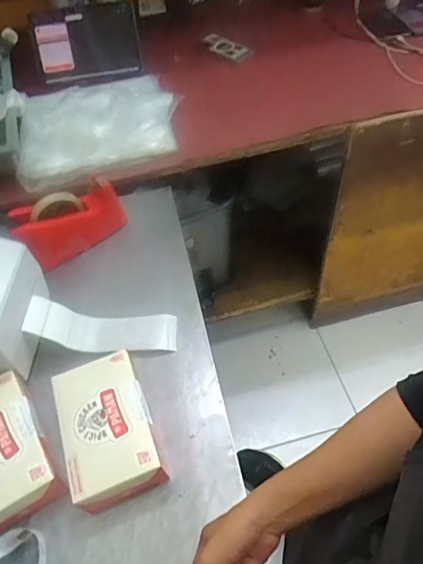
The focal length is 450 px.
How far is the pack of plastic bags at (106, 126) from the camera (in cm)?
95.0
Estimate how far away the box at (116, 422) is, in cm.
59.1
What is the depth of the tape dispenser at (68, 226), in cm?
80.5
